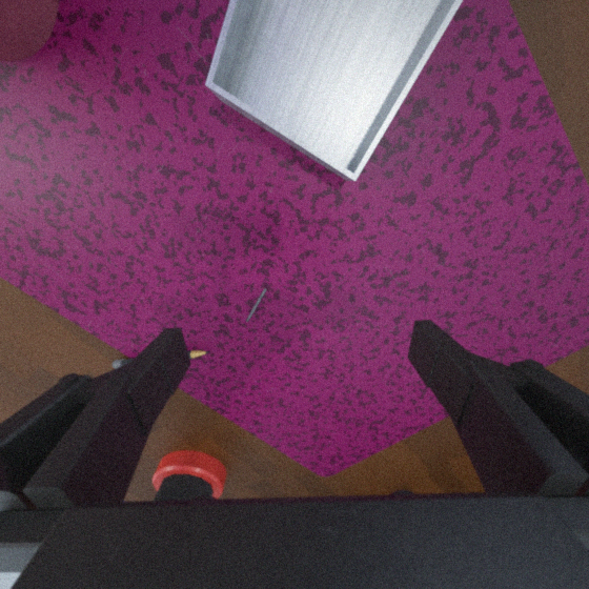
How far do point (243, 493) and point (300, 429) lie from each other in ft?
0.55

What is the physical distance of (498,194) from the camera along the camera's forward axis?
16.9 centimetres

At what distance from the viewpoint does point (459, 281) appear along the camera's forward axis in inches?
7.80

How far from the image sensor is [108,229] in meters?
0.18

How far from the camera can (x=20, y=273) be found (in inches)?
7.95

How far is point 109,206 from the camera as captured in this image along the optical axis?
0.18 meters

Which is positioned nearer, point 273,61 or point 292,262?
point 273,61

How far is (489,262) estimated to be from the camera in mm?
191

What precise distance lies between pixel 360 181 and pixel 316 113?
0.165 ft

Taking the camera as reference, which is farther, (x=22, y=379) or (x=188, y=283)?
(x=22, y=379)

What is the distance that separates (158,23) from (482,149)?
0.21m

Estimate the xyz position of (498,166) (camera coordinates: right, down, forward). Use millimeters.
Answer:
(138, -86, 162)

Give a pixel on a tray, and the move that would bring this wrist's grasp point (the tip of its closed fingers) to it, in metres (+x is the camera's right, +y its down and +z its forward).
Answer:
(325, 69), offset (0.016, -0.153, 0.029)

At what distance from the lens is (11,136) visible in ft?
0.52

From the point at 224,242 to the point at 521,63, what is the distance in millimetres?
214

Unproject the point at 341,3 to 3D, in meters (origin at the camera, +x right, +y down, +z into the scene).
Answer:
(0.025, -0.155, 0.127)

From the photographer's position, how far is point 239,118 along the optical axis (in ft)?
0.50

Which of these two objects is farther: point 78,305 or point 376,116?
point 78,305
